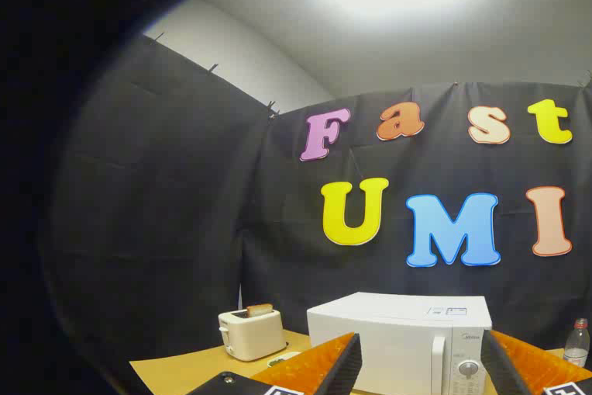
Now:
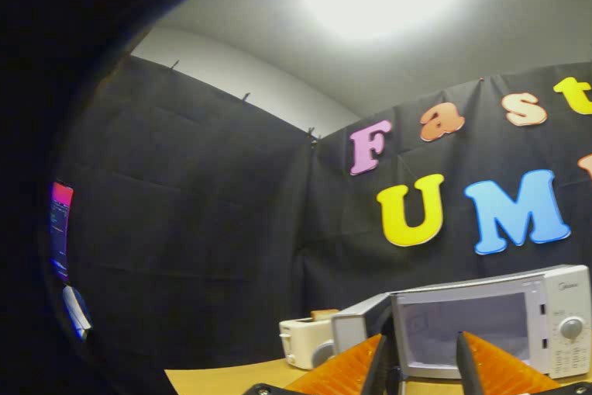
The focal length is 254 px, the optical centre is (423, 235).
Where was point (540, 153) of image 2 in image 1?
[491, 175]
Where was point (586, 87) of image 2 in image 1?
[563, 113]
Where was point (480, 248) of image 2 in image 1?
[411, 260]
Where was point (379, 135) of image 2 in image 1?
[335, 123]
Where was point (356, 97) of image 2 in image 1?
[327, 72]
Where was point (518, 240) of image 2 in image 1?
[449, 259]
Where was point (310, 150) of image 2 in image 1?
[265, 125]
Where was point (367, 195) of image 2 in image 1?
[313, 185]
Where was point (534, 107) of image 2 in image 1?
[499, 125]
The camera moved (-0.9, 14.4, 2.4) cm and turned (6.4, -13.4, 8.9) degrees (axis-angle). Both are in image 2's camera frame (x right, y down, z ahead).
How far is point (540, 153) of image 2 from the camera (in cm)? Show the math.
Match in image 1: (491, 175)
Lens distortion: too large to triangulate
Estimated depth ≈ 85.9 cm
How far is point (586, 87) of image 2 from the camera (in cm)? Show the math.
Match in image 1: (563, 113)
Lens distortion: too large to triangulate
Estimated depth ≈ 82.9 cm
